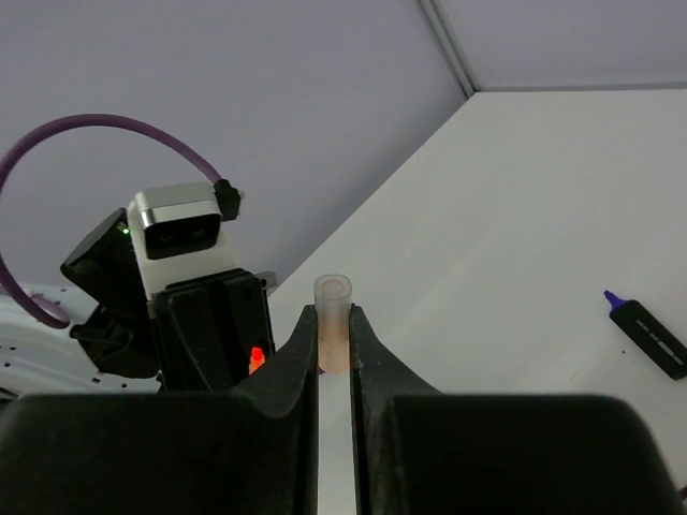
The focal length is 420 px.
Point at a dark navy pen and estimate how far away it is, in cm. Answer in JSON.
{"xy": [630, 315], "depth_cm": 37.1}
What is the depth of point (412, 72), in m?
0.833
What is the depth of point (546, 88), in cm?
73.9
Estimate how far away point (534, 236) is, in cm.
51.3
